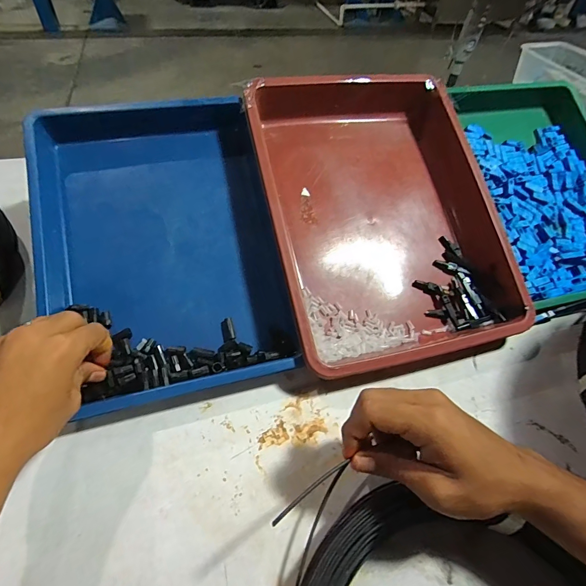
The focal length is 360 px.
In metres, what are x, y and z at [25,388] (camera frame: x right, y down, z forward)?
(-0.173, 0.061, 0.233)

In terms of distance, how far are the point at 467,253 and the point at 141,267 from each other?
388mm

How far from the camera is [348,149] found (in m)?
0.48

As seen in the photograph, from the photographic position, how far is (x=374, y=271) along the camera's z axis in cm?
43.3

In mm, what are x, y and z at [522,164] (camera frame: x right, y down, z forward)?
(321, -180, 506)

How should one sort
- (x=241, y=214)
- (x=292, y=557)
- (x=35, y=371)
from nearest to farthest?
1. (x=35, y=371)
2. (x=292, y=557)
3. (x=241, y=214)

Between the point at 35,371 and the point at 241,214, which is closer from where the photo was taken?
the point at 35,371

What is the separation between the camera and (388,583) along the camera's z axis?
27.0 centimetres

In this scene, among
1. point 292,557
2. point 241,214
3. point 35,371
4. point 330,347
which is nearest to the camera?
point 35,371

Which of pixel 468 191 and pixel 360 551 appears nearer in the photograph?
pixel 360 551

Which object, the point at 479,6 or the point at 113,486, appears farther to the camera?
the point at 479,6

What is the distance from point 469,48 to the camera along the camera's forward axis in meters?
1.31

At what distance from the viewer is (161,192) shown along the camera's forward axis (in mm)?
412

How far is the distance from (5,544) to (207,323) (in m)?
0.23

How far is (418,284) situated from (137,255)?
0.32m

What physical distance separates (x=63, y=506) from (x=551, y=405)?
0.46 meters

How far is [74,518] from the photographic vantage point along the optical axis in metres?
0.28

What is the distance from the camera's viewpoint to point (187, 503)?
0.29 metres

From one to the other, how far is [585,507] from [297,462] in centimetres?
20.4

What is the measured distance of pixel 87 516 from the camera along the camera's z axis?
0.939ft

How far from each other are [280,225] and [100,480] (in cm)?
27.8

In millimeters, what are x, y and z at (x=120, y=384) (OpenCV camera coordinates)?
(-161, 85, 337)

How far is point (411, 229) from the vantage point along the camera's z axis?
0.46 meters
